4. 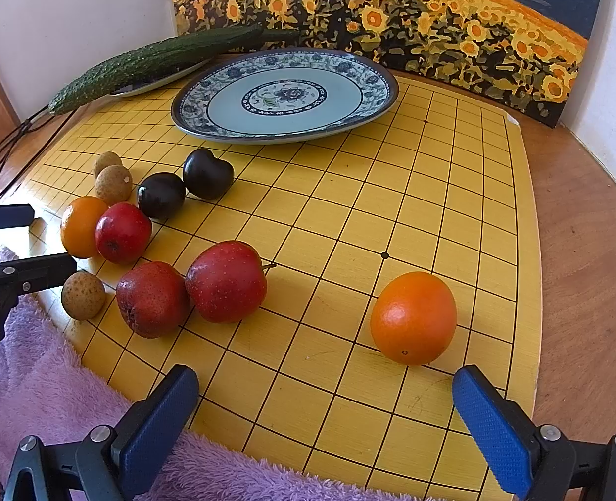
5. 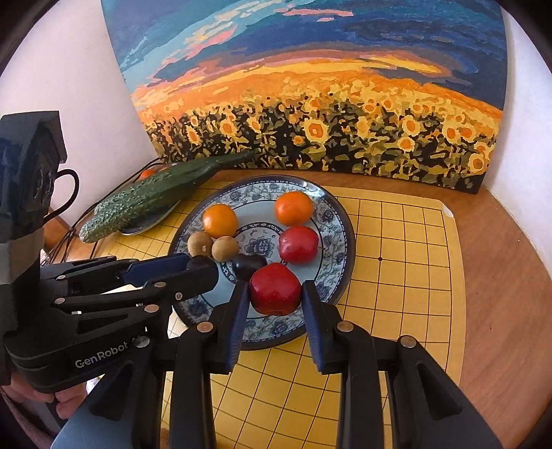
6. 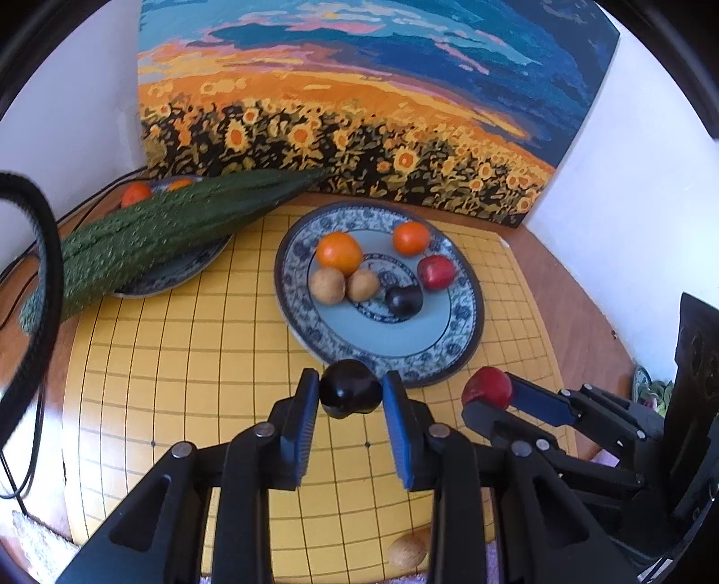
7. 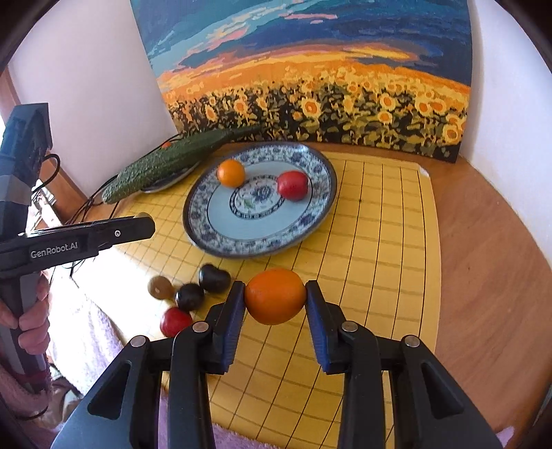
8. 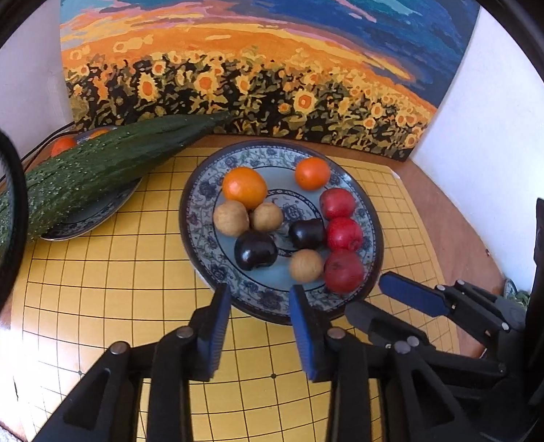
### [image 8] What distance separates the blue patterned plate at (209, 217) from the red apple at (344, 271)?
10.8 centimeters.

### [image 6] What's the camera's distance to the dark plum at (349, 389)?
11.2 centimeters.

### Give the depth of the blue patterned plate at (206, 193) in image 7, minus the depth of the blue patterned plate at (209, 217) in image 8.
8.8 centimeters.

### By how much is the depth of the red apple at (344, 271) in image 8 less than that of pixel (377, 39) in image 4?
11.6 centimeters.

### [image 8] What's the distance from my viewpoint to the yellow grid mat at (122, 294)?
12.6 centimeters.

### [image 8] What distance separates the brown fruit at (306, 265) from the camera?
14.6 centimeters.

